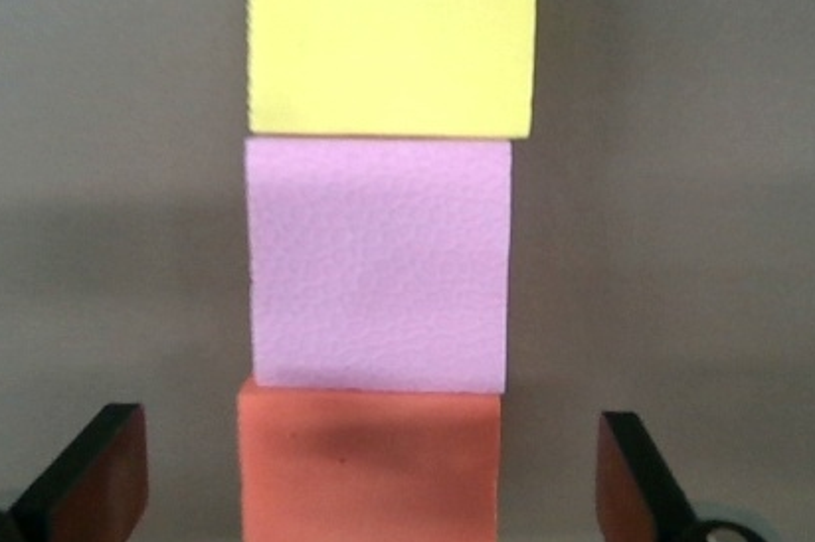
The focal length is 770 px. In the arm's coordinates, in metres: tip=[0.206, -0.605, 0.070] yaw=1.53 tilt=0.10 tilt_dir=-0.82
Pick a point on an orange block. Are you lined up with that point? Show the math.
Orange block: pixel (368, 497)
Going straight down, the gripper lands at: (383, 410)
Error right in the image: about -0.004 m
Error up in the image: about -0.022 m
Image right, in the arm's axes = (cos(yaw), sin(yaw)) = (cos(1.53), sin(1.53)) = (0.041, 0.999)
Image up, in the arm's axes = (-sin(yaw), cos(yaw)) = (-0.999, 0.041)
Move = error right * image right + error up * image up = -0.004 * (0.041, 0.999) + (-0.022) * (-0.999, 0.041) = (0.022, -0.005) m
Goal = tip + move = (0.206, -0.605) + (0.022, -0.005) = (0.228, -0.610) m
Length of the move = sqrt(0.022^2 + (-0.005)^2) = 0.023 m
Lined up (within 0.02 m)? 0.023 >= 0.02, so no
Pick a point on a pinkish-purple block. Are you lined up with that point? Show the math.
Pinkish-purple block: pixel (378, 238)
Going straight down, the gripper lands at: (383, 410)
Error right in the image: about -0.001 m
Error up in the image: about 0.042 m
Image right, in the arm's axes = (cos(yaw), sin(yaw)) = (cos(1.53), sin(1.53)) = (0.041, 0.999)
Image up, in the arm's axes = (-sin(yaw), cos(yaw)) = (-0.999, 0.041)
Move = error right * image right + error up * image up = -0.001 * (0.041, 0.999) + 0.042 * (-0.999, 0.041) = (-0.042, 0.001) m
Goal = tip + move = (0.206, -0.605) + (-0.042, 0.001) = (0.164, -0.604) m
Length of the move = sqrt((-0.042)^2 + 0.001^2) = 0.042 m
Lined up (within 0.02 m)? 0.042 >= 0.02, so no
